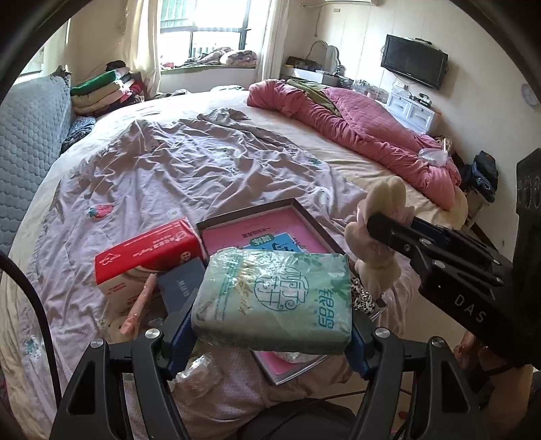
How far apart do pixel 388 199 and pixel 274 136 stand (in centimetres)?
71.0

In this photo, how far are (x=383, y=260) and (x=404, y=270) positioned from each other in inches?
12.93

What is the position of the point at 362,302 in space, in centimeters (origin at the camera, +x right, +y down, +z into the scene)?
(15.4, 10.6, 30.3)

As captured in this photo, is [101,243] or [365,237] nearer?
[365,237]

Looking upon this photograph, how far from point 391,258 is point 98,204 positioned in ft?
2.066

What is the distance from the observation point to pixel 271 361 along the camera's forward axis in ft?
0.828

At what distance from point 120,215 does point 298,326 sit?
1.666 feet

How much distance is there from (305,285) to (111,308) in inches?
13.64

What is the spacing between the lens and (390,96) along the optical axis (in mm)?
1534

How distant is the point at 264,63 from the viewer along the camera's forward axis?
87.09 inches

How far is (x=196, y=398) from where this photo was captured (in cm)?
20.2

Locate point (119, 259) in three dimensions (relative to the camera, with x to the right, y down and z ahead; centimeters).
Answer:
(-22.1, 3.3, 24.9)

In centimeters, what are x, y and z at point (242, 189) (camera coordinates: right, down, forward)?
(-6.0, -11.0, 47.5)

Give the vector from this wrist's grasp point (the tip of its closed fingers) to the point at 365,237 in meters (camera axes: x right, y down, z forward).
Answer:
(0.077, -0.034, 0.021)

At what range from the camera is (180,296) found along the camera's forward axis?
253 mm

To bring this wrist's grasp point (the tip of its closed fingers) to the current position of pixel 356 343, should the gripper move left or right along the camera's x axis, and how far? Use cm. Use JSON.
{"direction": "right", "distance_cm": 3.7}

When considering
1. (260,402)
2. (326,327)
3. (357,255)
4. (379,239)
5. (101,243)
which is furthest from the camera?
(101,243)

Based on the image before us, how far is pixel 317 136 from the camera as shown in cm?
86.9

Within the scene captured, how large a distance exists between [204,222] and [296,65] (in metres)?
3.338

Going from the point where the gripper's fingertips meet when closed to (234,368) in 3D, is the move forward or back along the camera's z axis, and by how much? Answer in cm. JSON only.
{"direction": "forward", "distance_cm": 11.3}

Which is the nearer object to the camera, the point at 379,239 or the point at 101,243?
the point at 379,239

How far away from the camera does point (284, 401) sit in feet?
0.765

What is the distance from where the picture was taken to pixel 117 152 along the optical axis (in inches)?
20.33

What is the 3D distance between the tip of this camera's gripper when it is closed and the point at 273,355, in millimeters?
185

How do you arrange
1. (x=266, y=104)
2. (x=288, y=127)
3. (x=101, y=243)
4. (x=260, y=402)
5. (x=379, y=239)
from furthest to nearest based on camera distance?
(x=266, y=104), (x=288, y=127), (x=101, y=243), (x=260, y=402), (x=379, y=239)

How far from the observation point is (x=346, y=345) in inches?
3.02
